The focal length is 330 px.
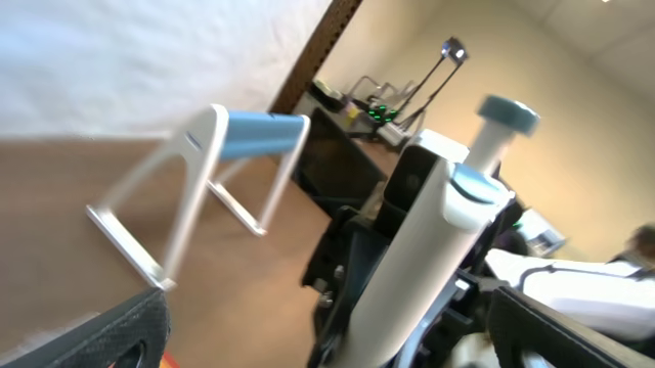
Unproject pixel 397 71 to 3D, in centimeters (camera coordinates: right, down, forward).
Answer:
(88.8, -132.2, 382.3)

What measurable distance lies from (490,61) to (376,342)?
163.52 inches

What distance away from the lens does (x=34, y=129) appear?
545mm

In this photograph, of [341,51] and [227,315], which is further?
[341,51]

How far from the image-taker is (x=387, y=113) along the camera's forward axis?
3272 millimetres

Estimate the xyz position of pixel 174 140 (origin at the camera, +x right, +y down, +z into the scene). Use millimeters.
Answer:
(-191, -59, 434)

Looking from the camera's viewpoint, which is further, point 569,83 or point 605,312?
point 569,83

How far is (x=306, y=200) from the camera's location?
1078mm

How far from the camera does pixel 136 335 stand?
84 mm

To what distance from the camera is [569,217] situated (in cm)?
354.3

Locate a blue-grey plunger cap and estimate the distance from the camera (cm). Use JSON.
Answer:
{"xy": [508, 112], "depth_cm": 11.0}

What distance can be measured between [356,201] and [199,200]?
32.45 inches

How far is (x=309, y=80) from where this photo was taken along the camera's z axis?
50.68 inches

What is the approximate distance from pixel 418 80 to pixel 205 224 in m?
3.64

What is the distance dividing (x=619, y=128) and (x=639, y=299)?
4127mm

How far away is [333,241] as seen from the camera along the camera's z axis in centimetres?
21.2

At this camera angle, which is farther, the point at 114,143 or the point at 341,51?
the point at 341,51

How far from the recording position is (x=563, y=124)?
3478mm
